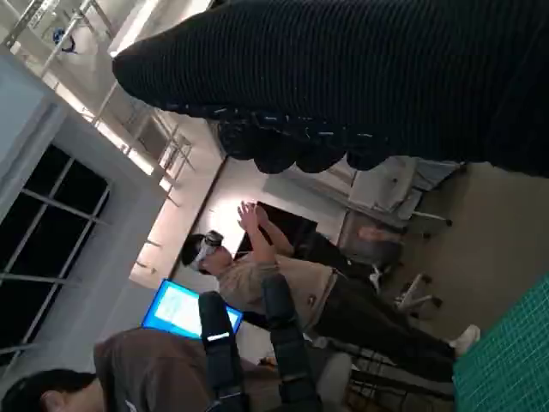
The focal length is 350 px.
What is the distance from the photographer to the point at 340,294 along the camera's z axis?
1529mm

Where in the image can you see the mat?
(515, 361)

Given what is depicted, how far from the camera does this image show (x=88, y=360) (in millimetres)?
3081

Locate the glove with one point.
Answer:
[360,77]

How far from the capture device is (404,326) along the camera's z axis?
1596 mm
